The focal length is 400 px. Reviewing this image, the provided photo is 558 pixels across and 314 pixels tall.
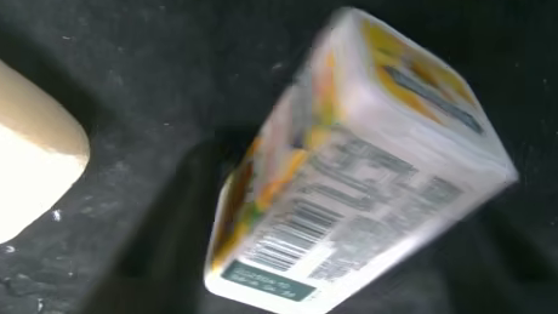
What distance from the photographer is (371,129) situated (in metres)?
0.074

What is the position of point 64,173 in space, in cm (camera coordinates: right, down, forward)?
(-6.0, 0.5, 11.1)

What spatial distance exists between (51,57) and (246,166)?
0.060 m

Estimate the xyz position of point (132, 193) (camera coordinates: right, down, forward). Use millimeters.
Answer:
(-52, 13, 142)

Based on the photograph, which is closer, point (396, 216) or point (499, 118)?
point (396, 216)

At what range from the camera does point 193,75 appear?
4.33 inches

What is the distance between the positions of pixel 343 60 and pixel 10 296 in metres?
0.202

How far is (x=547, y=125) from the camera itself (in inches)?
4.59

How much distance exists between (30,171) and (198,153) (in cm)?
4.5

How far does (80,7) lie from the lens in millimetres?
99

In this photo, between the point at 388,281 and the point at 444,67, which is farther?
the point at 388,281

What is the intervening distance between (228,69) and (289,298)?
0.222 ft

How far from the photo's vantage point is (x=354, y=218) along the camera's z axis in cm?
9.1

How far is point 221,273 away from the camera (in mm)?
105

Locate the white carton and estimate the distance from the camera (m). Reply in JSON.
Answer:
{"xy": [353, 169], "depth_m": 0.081}

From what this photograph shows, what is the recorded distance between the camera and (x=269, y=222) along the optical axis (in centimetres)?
9.2

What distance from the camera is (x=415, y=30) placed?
10.0 centimetres

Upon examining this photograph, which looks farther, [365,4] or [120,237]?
[120,237]
